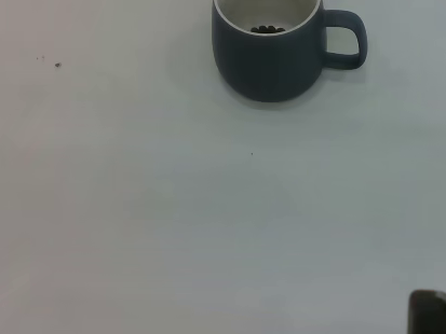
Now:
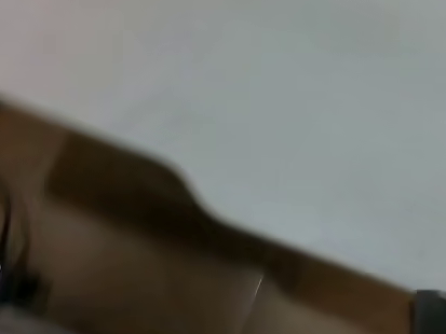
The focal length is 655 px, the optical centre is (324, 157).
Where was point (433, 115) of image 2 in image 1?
[319, 247]
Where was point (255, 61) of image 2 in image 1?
[131, 238]
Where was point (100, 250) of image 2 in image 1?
out of view
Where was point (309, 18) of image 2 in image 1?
[178, 185]
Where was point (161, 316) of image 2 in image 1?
out of view
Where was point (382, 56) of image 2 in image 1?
[257, 204]
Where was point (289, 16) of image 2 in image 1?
[159, 188]
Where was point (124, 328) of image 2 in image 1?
out of view
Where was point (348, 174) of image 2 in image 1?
[248, 326]
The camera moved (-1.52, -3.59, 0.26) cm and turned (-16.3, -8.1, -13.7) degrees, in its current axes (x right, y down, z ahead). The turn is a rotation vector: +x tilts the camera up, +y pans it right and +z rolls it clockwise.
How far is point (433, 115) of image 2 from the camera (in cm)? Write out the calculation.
In image 1: (319, 247)
Lens distortion: small
Corrected for the turn = (319, 247) rotated by (16.3, 8.1, 13.7) degrees = (413, 68)
Shift in y = 68 - 115 = -47 px
Pixels from centre = 68 - 157 = -89 px
Depth = (focal length × move down - pixels from centre × move ahead) / shift = (655 × (-3.59) - (-89) × 0.26) / (-47) = (-2351.45 - (-23.14)) / (-47) = -2328.31 / (-47) = 49.5 cm
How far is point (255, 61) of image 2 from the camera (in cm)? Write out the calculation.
In image 1: (131, 238)
Lens distortion: small
Corrected for the turn = (131, 238) rotated by (16.3, 8.1, 13.7) degrees = (235, 16)
Shift in y = 16 - 61 = -45 px
Pixels from centre = 16 - 157 = -141 px
Depth = (focal length × move down - pixels from centre × move ahead) / shift = (655 × (-3.59) - (-141) × 0.26) / (-45) = (-2351.45 - (-36.66)) / (-45) = -2314.79 / (-45) = 51.4 cm
